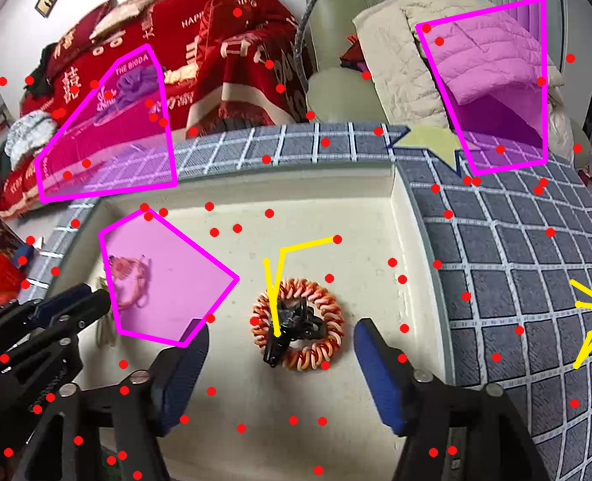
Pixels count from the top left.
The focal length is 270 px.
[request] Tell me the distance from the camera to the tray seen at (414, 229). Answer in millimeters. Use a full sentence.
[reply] The range from the camera to the tray seen at (414, 229) is 158 mm.
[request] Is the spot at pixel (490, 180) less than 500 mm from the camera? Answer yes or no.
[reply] Yes
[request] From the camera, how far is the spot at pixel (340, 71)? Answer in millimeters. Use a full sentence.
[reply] The estimated depth of the spot at pixel (340, 71) from the camera is 602 mm.
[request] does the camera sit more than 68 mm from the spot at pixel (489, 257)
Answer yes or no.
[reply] Yes
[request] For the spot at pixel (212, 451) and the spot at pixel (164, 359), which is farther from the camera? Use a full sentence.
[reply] Seen from the camera, of the spot at pixel (212, 451) and the spot at pixel (164, 359) the further one is the spot at pixel (212, 451).
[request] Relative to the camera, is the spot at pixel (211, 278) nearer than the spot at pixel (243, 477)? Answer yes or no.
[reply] No
